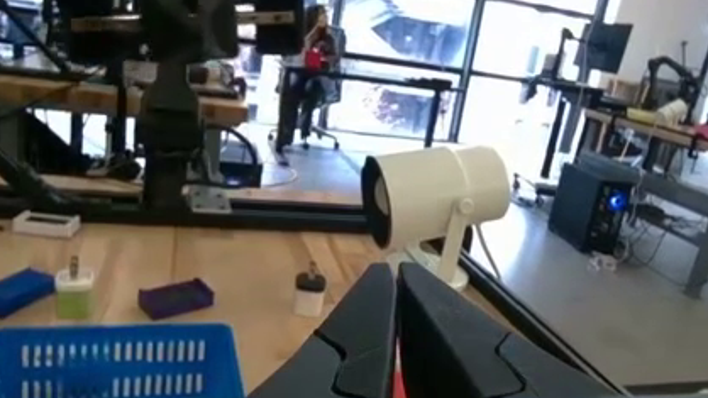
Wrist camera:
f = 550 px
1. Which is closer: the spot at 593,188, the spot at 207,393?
Of the spot at 593,188 and the spot at 207,393, the camera is closer to the spot at 207,393.
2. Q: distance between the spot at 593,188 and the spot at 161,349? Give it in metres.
Measured point to point, the spot at 593,188 and the spot at 161,349 are 3.30 meters apart.
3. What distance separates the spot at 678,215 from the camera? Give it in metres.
Looking through the camera, the spot at 678,215 is about 3.39 meters away.
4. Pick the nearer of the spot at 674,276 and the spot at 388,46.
Of the spot at 674,276 and the spot at 388,46, the shallower in depth is the spot at 674,276.
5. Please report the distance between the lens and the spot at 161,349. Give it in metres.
The estimated depth of the spot at 161,349 from the camera is 0.39 meters.
